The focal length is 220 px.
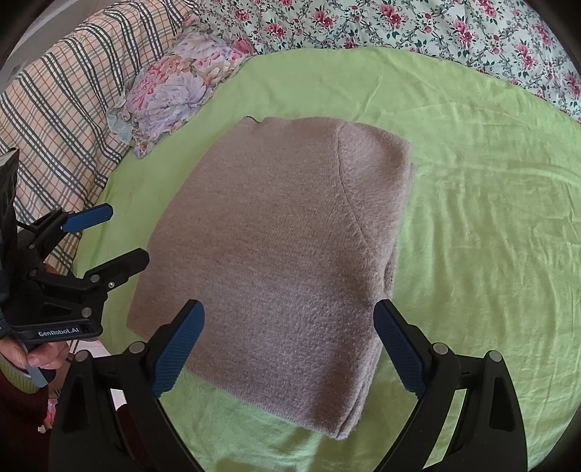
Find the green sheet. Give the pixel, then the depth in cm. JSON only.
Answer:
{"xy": [472, 218], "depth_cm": 17.1}

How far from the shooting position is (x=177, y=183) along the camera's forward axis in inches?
12.76

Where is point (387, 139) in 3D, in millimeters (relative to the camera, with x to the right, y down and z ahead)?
(102, -102, 196)

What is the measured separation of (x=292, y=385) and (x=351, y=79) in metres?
0.44

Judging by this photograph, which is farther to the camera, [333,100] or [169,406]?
[333,100]

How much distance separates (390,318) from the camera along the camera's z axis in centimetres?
9.1

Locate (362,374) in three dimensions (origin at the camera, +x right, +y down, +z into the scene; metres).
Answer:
(0.045, 0.081, 0.111)

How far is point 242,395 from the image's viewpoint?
5.09 inches

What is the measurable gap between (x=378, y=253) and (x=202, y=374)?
0.16 meters

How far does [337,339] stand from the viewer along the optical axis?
128 millimetres

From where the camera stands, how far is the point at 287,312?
0.476ft

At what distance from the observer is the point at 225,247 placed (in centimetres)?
16.6

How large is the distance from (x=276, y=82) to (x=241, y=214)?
0.36 m

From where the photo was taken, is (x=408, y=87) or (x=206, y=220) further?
(x=408, y=87)

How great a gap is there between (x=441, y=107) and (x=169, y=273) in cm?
41.1

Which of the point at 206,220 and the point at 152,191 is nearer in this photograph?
the point at 206,220

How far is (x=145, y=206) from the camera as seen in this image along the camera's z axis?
0.32 m

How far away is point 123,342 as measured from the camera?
20.8cm
